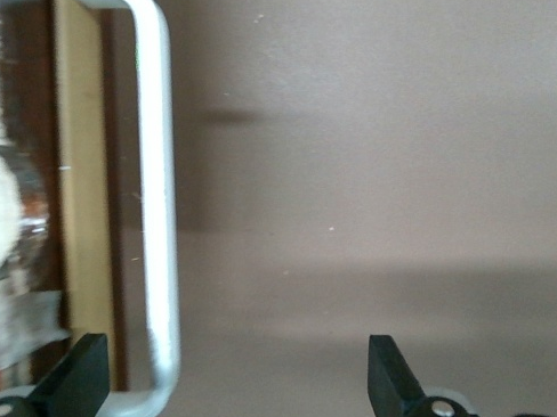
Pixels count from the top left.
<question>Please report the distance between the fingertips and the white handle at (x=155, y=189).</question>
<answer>approximately 6.7 cm</answer>
